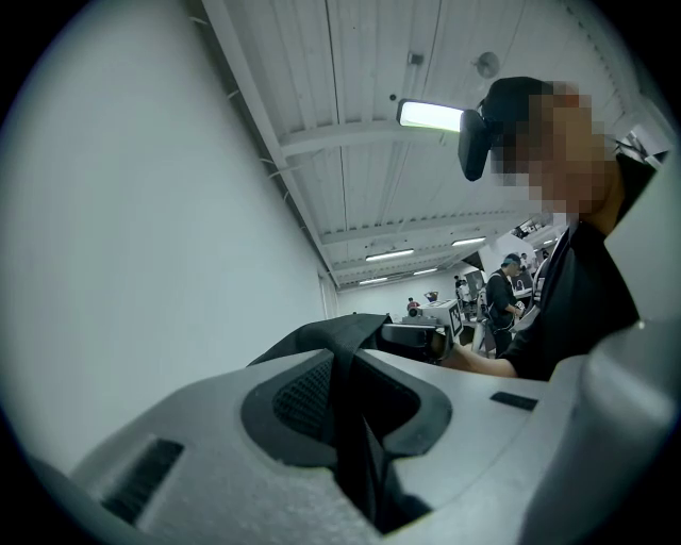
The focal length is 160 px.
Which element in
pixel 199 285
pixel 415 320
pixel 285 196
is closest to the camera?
pixel 415 320

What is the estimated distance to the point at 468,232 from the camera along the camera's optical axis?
3350 millimetres

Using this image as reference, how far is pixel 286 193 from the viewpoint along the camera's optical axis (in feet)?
5.153

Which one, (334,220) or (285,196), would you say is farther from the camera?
(334,220)

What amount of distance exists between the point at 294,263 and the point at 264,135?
1.229 metres

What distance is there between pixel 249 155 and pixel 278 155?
247 mm

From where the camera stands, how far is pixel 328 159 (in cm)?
140.1

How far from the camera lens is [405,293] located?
454.5 cm

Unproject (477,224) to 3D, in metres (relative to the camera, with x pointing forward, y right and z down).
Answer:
(2.727, 2.899, -1.074)

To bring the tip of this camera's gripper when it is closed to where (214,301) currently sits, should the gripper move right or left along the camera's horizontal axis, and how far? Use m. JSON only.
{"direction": "left", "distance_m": 0.508}

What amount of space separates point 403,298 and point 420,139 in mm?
4088

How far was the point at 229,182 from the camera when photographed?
0.705 meters

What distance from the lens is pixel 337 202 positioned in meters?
2.058

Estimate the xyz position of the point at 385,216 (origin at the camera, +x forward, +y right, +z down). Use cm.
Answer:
(249.9, 73.9, -95.3)

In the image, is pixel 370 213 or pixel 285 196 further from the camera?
pixel 370 213

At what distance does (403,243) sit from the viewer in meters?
3.578

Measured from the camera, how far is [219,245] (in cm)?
61.6

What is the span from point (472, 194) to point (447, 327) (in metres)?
3.038

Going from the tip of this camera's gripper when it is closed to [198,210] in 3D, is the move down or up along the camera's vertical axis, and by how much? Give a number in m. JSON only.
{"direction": "up", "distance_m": 0.311}

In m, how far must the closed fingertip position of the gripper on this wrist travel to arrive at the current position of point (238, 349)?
0.736

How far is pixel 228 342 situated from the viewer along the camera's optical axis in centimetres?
55.8

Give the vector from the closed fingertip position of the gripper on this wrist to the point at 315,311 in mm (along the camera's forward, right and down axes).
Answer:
(2174, -375, 484)

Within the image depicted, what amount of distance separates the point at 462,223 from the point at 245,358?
375.1cm

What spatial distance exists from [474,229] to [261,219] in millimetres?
4538

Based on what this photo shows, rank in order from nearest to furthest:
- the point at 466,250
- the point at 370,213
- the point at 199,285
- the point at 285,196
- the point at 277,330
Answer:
the point at 199,285 → the point at 277,330 → the point at 285,196 → the point at 370,213 → the point at 466,250

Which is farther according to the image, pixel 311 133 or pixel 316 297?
pixel 316 297

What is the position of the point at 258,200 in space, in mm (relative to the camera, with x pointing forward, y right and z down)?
(1054, -613, -549)
